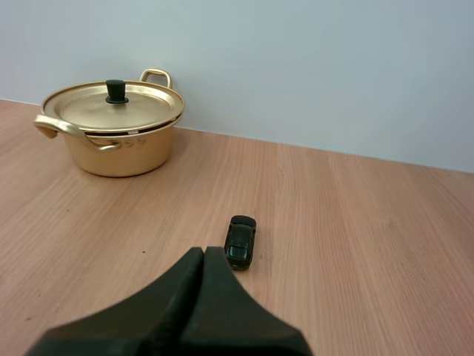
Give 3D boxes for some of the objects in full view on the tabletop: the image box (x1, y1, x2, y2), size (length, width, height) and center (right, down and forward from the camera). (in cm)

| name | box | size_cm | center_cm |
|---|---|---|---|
| black toy car | [224, 216, 256, 270] | [5.7, 2.6, 1.9] | [0.3, 6.4, 28.0] |

